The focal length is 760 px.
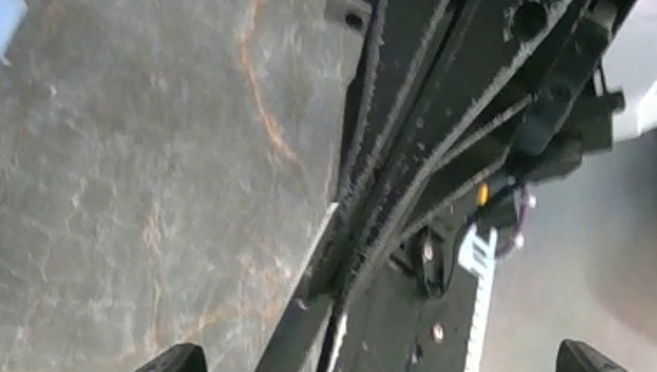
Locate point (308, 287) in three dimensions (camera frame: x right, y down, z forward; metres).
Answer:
(-0.005, 0.025, 0.183)

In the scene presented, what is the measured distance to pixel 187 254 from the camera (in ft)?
1.318

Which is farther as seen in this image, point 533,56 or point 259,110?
point 259,110

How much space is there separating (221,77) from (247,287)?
125 mm

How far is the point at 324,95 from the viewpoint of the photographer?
508 mm

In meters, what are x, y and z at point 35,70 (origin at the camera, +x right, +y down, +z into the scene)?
(-0.139, -0.054, 0.379)

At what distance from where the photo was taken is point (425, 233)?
0.508 metres

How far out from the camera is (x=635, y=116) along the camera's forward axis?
0.431m

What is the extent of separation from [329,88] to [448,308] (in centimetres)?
17.1

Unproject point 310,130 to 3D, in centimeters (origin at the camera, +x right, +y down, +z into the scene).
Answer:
(-1.1, -3.5, 48.9)

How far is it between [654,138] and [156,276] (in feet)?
2.150

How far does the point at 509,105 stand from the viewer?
0.203 meters

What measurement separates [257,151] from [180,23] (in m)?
0.083

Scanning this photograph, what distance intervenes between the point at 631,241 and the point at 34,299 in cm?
58.7

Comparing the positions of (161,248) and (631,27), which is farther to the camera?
(631,27)

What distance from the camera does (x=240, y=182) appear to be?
1.439 feet

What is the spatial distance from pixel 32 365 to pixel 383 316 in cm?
21.9

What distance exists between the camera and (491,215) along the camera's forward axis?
1.915 ft

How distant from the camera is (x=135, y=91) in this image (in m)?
0.412

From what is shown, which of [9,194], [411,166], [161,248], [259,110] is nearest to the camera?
[411,166]

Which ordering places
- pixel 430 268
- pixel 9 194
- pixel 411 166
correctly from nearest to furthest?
pixel 411 166, pixel 9 194, pixel 430 268

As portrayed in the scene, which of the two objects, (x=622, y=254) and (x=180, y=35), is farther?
(x=622, y=254)

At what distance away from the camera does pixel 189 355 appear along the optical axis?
5.29 inches
